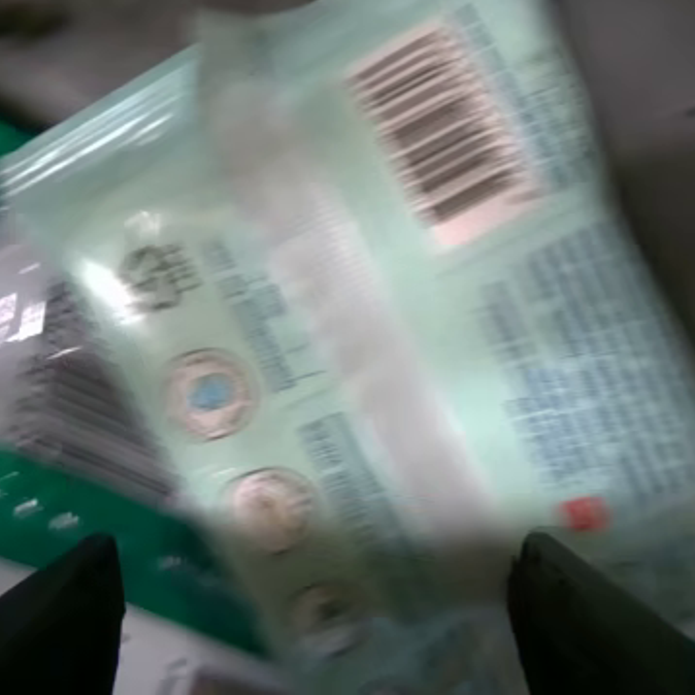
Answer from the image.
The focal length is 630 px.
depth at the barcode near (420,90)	8.7cm.
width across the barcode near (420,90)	1.6cm.
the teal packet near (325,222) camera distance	8.9cm.
